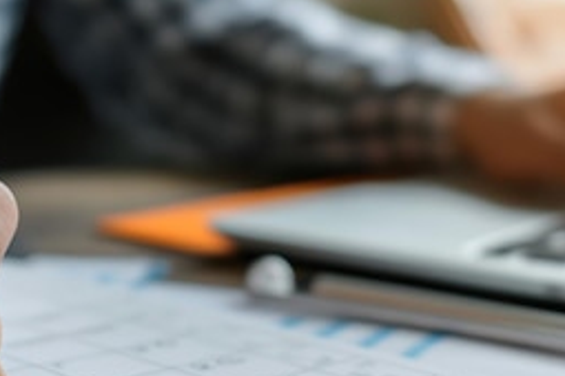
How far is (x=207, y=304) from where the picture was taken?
1.74 ft

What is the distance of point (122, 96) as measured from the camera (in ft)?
3.57

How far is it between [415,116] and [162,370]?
47 cm

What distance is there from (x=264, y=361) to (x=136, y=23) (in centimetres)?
65

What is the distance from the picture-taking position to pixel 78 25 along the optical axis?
42.2 inches

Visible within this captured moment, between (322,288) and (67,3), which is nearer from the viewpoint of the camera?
(322,288)

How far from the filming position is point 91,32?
1061 millimetres

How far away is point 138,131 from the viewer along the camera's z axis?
109cm

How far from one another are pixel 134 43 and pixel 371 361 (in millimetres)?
667

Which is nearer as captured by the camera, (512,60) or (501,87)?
(501,87)

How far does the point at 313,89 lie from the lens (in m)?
0.90

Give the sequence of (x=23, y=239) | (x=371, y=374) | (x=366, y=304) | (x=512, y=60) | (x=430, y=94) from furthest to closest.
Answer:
(x=512, y=60)
(x=430, y=94)
(x=23, y=239)
(x=366, y=304)
(x=371, y=374)

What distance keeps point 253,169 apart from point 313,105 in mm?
75

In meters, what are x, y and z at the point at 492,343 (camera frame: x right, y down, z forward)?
(0.08, 0.06, 0.47)

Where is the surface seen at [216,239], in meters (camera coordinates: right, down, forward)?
(-0.03, 0.03, 0.63)

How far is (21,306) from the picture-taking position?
0.49 m

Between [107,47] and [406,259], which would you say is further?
[107,47]

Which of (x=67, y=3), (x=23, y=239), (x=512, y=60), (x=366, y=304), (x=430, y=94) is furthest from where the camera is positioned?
(x=512, y=60)

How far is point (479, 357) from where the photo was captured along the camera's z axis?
0.45 metres

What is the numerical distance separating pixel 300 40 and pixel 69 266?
38cm

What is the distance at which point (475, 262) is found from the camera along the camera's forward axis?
52 centimetres

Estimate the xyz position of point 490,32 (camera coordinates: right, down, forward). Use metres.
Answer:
(0.31, -0.23, 1.83)

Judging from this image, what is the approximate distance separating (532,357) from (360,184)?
0.30m
